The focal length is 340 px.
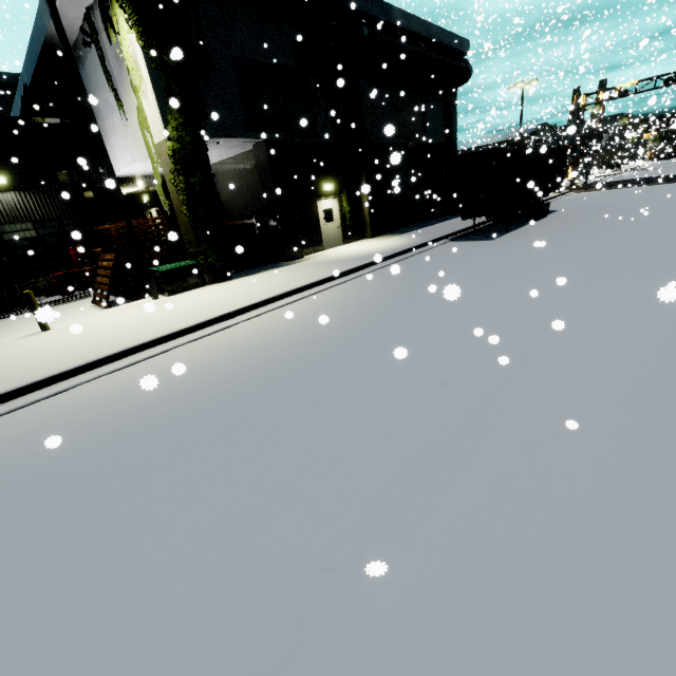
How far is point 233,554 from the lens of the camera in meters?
2.80

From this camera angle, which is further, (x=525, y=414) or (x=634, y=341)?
(x=634, y=341)

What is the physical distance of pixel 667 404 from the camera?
3.75 m

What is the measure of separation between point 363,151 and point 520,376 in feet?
54.5

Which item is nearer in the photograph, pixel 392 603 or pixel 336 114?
pixel 392 603

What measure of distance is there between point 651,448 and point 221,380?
5.63 meters

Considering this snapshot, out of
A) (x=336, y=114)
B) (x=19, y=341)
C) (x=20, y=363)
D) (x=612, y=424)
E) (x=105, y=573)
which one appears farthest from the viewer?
(x=336, y=114)

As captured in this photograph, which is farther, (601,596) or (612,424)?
(612,424)

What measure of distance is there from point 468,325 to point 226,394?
4566 millimetres

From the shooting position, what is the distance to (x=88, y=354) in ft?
23.9

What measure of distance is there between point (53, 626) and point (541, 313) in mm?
7779

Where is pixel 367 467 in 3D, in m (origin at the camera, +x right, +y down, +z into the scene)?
(0.30, 1.33, 3.49)

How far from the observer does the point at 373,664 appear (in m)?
2.02

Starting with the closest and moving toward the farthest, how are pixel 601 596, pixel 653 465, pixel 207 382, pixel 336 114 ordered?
pixel 601 596 < pixel 653 465 < pixel 207 382 < pixel 336 114

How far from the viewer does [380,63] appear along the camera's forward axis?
18.2 metres

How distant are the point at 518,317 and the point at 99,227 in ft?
48.0

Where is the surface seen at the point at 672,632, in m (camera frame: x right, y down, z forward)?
(1.95, 1.71, 1.97)

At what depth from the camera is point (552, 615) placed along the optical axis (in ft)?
6.96

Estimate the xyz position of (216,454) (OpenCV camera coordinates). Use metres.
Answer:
(-1.45, 1.38, 4.01)

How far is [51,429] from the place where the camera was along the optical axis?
510 centimetres

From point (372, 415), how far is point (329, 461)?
2.92 ft

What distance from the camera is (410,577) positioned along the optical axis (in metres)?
2.44

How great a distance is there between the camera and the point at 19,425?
5.37m
